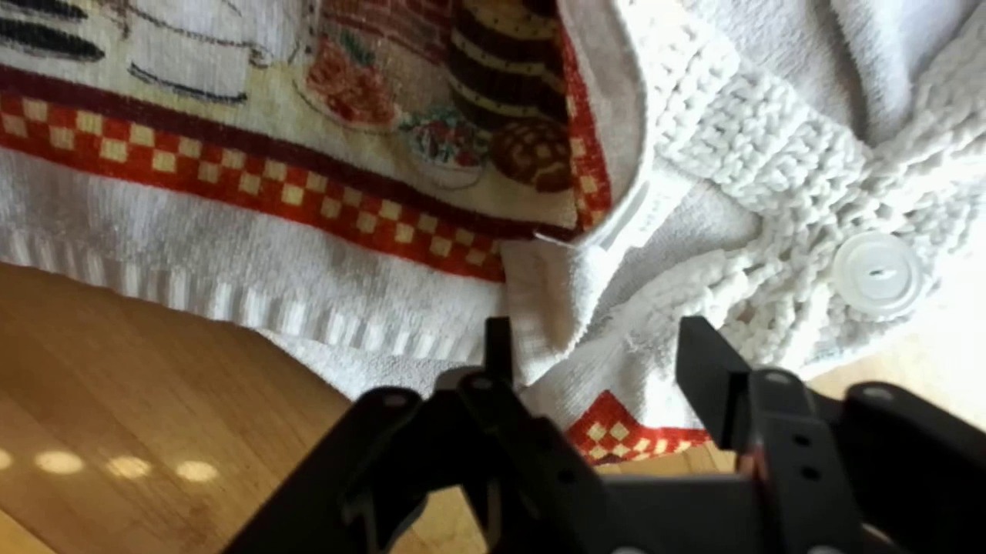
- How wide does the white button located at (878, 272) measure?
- 3.8 centimeters wide.
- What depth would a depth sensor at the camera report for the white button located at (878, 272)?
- Depth: 22.5 centimeters.
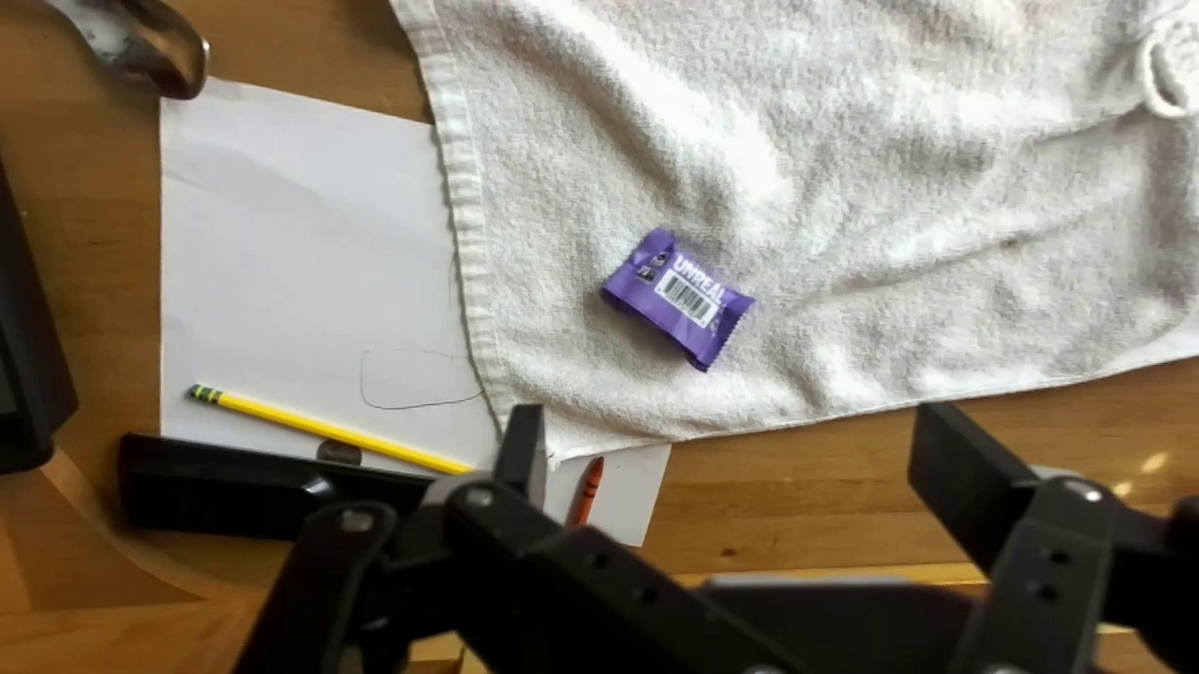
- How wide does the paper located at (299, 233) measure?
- 14.9 centimeters wide.
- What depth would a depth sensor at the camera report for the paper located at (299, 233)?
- Depth: 34.5 centimeters.
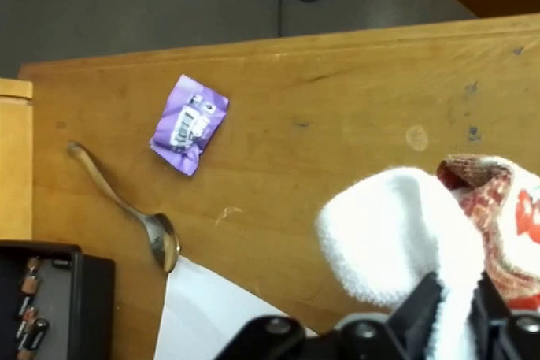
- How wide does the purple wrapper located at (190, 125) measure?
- 4.2 centimeters wide.
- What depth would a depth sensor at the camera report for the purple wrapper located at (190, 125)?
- Depth: 44.9 centimeters.
